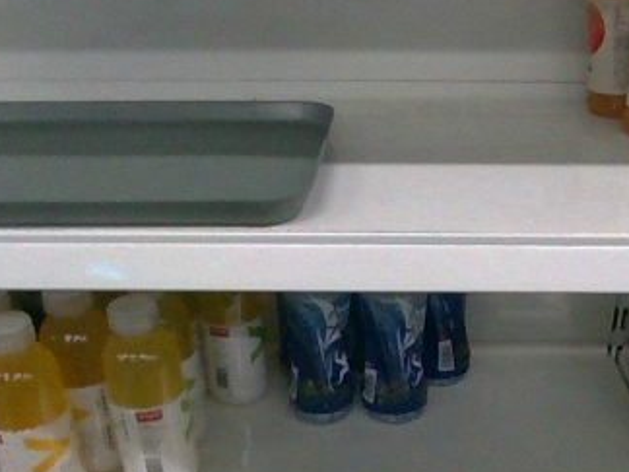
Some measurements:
| the point at [558, 103] distance from lens | 773mm |
| the point at [626, 12] camera depth | 660mm |
| more distant of the point at [222, 368] / the point at [509, 204] | the point at [222, 368] |
| estimated depth of the point at [6, 94] | 847mm |
| nearer to lens (the point at [587, 10] / the point at [270, 300]) | the point at [587, 10] |
